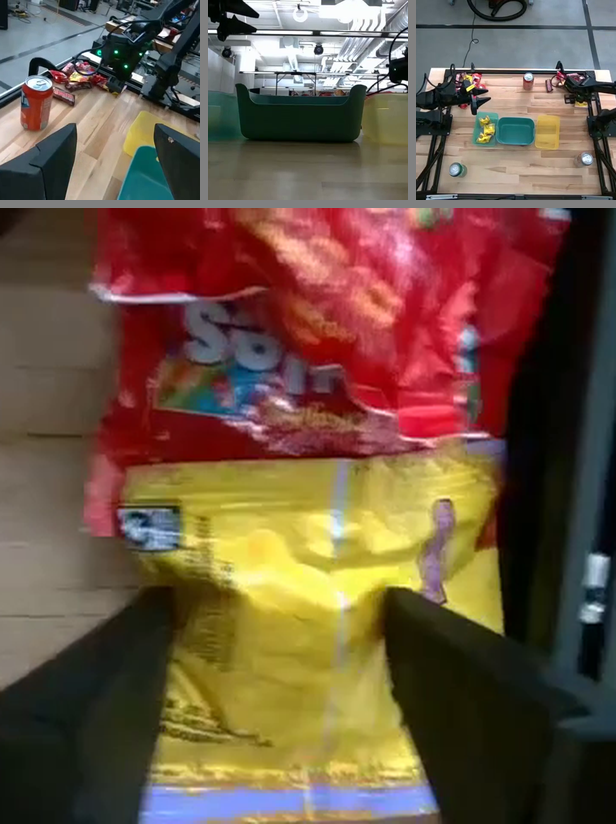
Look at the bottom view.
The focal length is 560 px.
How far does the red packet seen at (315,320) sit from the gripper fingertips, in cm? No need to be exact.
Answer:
6 centimeters
